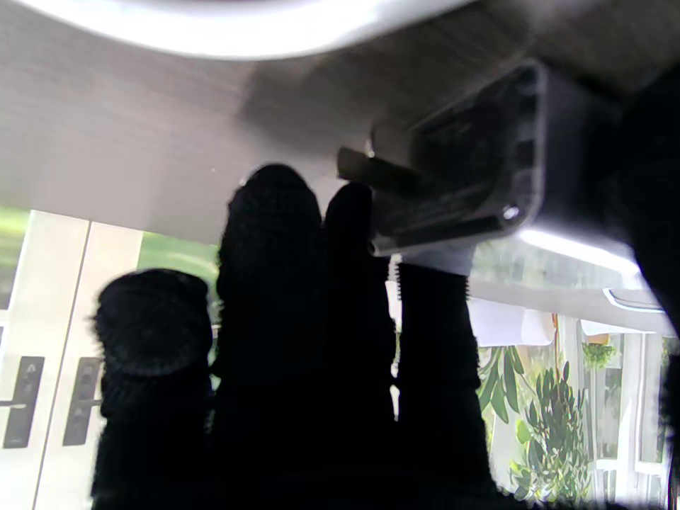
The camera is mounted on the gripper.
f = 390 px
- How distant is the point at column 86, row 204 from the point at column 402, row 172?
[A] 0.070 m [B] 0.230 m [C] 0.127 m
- [B] 0.230 m
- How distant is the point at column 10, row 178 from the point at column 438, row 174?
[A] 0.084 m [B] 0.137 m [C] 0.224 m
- [C] 0.224 m
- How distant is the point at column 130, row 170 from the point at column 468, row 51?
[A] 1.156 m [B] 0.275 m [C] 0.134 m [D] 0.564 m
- [C] 0.134 m
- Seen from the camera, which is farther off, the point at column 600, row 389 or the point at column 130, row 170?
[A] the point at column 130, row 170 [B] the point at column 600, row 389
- [B] the point at column 600, row 389
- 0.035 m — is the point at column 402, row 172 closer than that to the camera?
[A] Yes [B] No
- [B] No
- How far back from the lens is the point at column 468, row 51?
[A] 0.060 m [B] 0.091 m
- [A] 0.060 m
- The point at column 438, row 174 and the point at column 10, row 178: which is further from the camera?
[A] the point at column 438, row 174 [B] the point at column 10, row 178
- [B] the point at column 10, row 178
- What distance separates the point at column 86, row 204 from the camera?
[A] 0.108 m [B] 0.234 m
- [B] 0.234 m
